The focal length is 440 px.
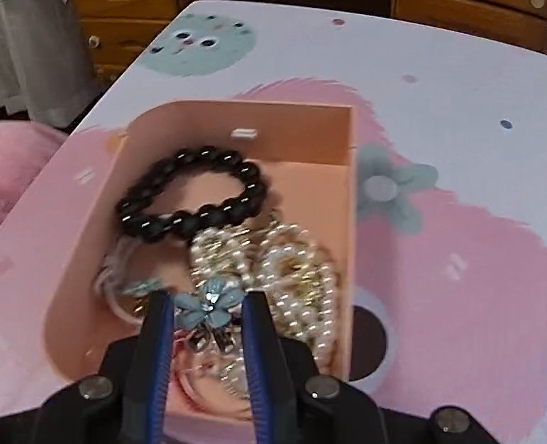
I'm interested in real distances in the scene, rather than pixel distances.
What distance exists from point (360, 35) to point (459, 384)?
12.78 inches

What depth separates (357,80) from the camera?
0.343 m

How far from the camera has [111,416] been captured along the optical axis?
0.074 m

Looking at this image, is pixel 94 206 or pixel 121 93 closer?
pixel 94 206

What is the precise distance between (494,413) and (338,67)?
29.1 centimetres

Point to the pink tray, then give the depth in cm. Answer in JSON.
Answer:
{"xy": [91, 269], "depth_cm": 20.5}

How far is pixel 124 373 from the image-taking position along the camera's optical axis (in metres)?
0.086

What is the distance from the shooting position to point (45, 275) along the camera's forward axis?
0.771 ft

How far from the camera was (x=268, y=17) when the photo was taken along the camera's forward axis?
417 mm

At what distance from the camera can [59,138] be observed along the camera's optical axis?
56.7 cm

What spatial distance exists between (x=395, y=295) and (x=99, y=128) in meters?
0.248

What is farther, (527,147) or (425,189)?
(527,147)

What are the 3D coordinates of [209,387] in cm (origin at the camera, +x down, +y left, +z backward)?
(7.9, 2.8, -19.4)

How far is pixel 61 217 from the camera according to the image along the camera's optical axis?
0.263 meters

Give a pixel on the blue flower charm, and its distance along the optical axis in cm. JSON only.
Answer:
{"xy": [210, 302], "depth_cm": 13.5}

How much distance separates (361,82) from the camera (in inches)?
13.42

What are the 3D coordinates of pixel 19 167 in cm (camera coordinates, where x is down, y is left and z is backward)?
(-6.9, 33.1, -49.6)

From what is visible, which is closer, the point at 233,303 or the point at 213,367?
the point at 233,303

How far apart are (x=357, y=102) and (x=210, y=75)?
0.417 ft
